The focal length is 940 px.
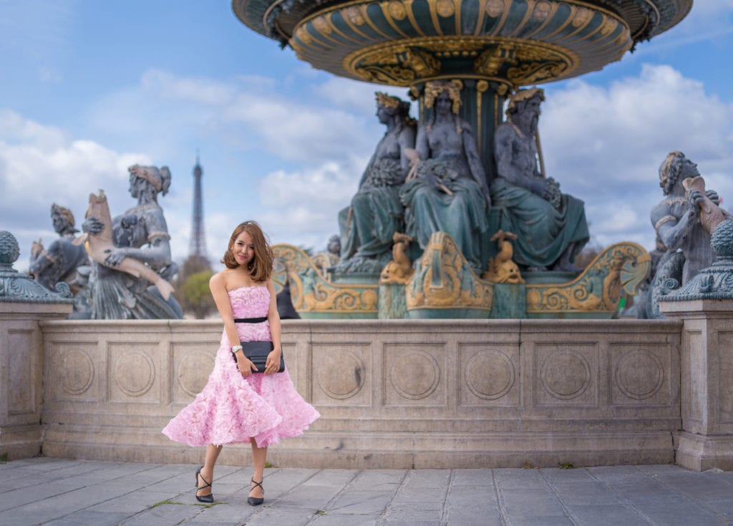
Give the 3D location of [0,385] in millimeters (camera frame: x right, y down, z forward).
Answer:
(-3357, 1122, 8617)

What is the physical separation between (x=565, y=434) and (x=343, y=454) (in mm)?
1864

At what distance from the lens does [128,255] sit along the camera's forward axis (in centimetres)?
1116

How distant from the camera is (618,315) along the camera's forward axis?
53.2 feet

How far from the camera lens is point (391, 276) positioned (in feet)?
43.4

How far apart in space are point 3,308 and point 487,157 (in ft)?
26.3

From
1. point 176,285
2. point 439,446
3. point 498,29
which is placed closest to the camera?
point 439,446

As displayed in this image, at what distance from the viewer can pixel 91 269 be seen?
11594 mm

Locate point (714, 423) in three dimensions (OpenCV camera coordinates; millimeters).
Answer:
(2847, 1311, 7684)

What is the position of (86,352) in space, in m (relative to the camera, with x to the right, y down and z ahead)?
(-2.64, 0.84, 8.87)

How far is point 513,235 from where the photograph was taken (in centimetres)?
1357

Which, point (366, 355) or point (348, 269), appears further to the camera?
point (348, 269)

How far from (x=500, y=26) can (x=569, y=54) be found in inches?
72.3

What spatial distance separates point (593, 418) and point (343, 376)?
214cm

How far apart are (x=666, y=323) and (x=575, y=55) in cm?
699

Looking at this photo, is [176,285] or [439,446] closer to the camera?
[439,446]

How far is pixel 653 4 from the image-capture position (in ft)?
44.5

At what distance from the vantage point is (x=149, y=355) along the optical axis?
858 centimetres

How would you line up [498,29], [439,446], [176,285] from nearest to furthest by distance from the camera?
1. [439,446]
2. [498,29]
3. [176,285]

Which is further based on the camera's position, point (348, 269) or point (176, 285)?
point (176, 285)

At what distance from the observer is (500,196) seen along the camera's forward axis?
13914 mm

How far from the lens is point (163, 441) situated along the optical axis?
8297 millimetres

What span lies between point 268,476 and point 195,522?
163 centimetres
